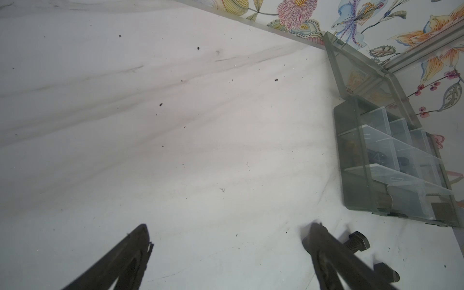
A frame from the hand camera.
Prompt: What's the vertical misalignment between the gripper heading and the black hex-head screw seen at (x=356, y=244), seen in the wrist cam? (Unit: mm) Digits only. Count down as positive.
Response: 151

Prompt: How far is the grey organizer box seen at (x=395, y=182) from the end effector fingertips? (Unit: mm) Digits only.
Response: 394

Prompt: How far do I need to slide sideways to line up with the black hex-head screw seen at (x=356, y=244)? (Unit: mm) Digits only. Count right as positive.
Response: 190

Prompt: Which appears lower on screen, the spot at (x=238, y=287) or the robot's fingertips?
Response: the spot at (x=238, y=287)

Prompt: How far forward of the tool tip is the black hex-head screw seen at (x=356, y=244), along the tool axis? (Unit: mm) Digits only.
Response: 89

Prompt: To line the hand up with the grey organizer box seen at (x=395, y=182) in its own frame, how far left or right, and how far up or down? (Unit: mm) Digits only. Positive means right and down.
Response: 324, 124

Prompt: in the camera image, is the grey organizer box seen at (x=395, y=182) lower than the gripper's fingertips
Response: no

